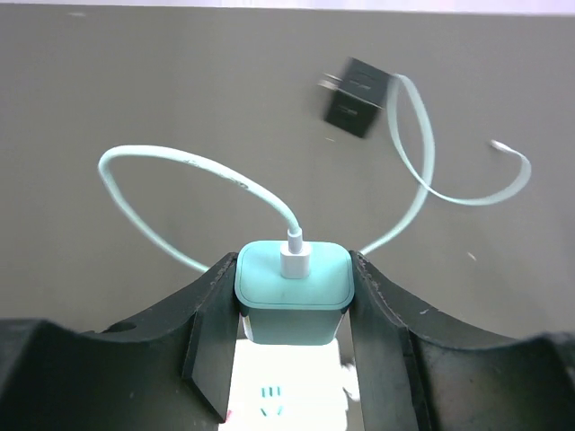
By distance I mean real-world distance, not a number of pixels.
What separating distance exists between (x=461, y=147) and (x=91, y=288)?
46.0cm

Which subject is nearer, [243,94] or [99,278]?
[99,278]

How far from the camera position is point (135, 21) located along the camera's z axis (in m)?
0.466

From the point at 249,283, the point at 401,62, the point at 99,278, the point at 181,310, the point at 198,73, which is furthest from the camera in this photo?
the point at 401,62

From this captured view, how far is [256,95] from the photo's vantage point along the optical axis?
17.52 inches

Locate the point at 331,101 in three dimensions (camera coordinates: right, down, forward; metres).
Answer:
(0.047, -0.134, 0.412)

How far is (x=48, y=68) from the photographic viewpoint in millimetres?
417

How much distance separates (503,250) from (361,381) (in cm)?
36.8

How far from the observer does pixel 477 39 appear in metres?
0.555

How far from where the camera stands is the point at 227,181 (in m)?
0.391

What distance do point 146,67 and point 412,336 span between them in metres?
0.474

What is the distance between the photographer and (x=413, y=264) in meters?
0.383

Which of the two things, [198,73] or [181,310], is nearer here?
[181,310]

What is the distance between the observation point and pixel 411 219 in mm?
405

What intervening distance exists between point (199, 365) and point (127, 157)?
35.5cm

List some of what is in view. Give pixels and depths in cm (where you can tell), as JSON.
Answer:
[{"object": "small black cube", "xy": [358, 97], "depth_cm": 39.0}, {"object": "pale teal cube-shaped plug adapter", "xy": [292, 289], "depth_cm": 12.2}, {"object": "white power strip", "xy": [287, 395], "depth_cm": 28.7}, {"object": "long thin pale wire", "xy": [186, 157]}]

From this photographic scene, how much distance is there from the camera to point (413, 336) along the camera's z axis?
0.216 feet

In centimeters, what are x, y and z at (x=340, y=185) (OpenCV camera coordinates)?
(5.6, -3.6, 41.0)
